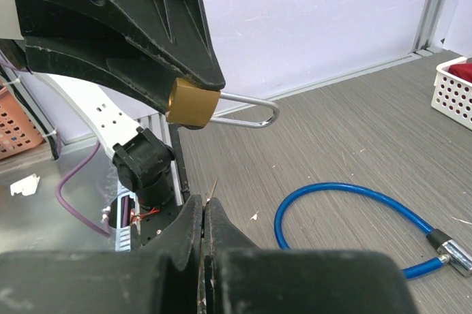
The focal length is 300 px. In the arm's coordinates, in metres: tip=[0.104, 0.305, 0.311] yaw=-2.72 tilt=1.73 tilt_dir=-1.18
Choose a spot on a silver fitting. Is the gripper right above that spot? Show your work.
Silver fitting: at (468, 265)
Going straight down, the gripper lands: below the picture
Offset right in the picture ≈ 0.268 m
Offset up in the picture ≈ 0.086 m
Picture right, in the arm's axes = (cos(yaw), sin(yaw)) = (cos(-2.72), sin(-2.72)) = (-0.912, -0.409)
Picture up, in the arm's axes = (-sin(yaw), cos(yaw)) = (0.409, -0.912)
Move = offset right × picture right + offset up × picture up = 0.268 × (-0.912, -0.409) + 0.086 × (0.409, -0.912) = (-0.209, -0.188) m
Target = tip + move = (0.104, 0.305) + (-0.209, -0.188) = (-0.105, 0.117) m
Length of the move = √((-0.209)² + (-0.188)²) = 0.281 m
Lined up (within 0.02 m)? 0.281 ≥ 0.02, so no
